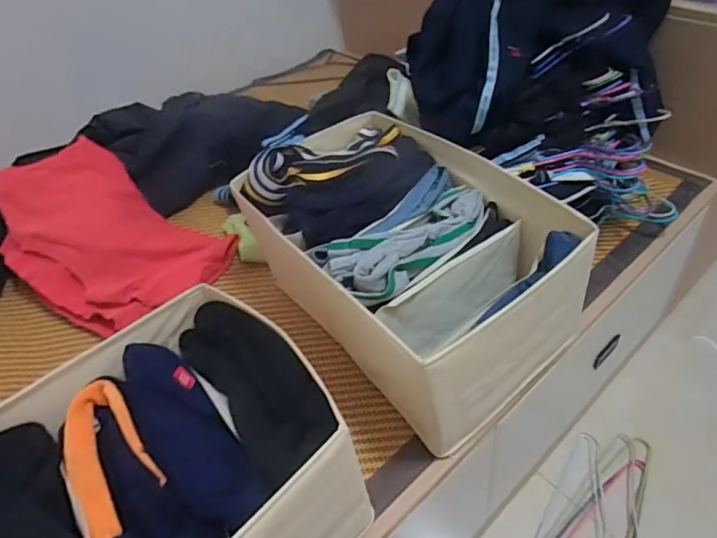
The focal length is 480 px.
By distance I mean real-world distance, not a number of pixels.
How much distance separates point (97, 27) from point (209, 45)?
0.940ft

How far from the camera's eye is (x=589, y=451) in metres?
0.84

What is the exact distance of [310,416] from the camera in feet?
1.31

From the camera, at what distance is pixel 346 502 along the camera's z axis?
17.13 inches

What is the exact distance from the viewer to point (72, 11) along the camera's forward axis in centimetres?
117.9

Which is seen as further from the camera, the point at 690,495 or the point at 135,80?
the point at 135,80

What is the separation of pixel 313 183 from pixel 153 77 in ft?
3.12

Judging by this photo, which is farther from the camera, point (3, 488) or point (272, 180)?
point (272, 180)

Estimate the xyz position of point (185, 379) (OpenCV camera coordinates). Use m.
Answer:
(-0.154, 0.100, 0.461)

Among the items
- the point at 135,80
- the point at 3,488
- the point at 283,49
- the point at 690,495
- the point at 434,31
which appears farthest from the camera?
the point at 283,49

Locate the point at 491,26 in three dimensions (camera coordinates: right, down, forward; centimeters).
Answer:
(19.3, -34.8, 66.5)

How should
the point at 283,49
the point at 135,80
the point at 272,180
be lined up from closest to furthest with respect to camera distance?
the point at 272,180
the point at 135,80
the point at 283,49

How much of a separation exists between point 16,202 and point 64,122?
20.79 inches

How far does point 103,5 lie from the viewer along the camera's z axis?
4.017ft

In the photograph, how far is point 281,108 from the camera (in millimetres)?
1026

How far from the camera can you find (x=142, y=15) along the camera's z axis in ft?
4.27

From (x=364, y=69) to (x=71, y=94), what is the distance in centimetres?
71.4

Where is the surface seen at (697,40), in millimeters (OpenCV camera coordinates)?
(586, -395, 754)

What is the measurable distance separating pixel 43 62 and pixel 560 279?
122.6cm

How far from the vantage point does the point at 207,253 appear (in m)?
0.80

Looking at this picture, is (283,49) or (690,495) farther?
(283,49)

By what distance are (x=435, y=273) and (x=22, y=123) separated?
1070 millimetres

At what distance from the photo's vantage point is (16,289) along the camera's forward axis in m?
0.88
